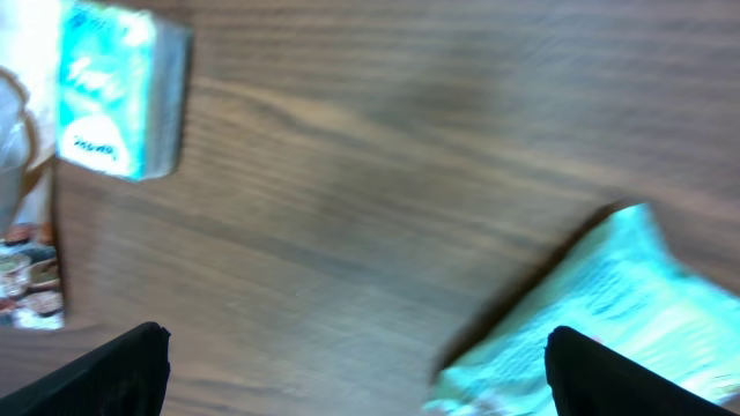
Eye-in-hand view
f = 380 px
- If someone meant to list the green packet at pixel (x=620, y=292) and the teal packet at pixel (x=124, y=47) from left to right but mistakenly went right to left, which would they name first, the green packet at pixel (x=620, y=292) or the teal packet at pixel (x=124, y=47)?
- the green packet
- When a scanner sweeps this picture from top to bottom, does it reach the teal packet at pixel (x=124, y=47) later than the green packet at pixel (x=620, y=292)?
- no
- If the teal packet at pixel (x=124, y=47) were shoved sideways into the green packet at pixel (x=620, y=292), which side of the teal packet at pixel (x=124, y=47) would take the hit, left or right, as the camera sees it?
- right
